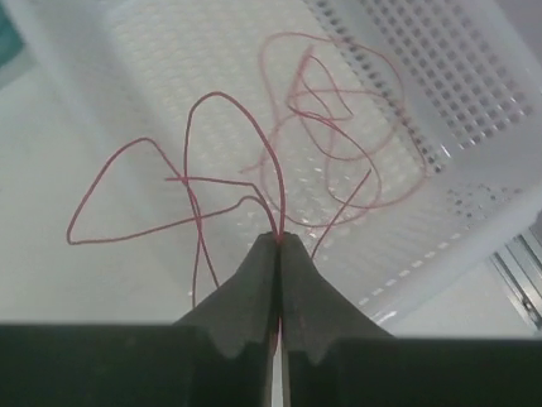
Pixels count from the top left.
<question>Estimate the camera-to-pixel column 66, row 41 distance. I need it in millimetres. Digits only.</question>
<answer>332</answer>
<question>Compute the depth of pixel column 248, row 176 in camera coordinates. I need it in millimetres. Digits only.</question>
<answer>408</answer>
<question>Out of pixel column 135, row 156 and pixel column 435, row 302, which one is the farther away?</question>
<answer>pixel column 435, row 302</answer>
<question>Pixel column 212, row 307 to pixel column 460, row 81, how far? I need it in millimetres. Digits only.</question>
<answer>338</answer>
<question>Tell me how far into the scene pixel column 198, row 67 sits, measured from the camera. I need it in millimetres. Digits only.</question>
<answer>421</answer>
